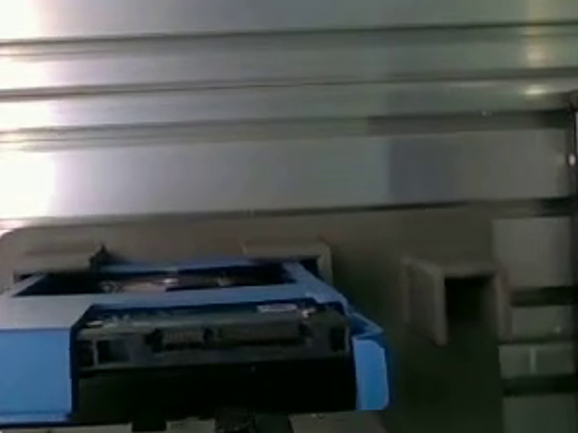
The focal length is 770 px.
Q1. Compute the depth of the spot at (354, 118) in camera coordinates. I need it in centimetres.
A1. Its depth is about 34.3 centimetres.

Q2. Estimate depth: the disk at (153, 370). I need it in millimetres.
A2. It's roughly 187 millimetres from the lens.

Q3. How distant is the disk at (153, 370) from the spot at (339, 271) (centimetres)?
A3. Close to 16.2 centimetres.

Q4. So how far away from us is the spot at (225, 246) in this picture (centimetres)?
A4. Looks like 33.4 centimetres.

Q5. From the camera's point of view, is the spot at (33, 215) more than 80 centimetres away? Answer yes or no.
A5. no

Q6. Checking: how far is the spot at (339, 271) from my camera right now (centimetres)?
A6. Its depth is about 33.9 centimetres.

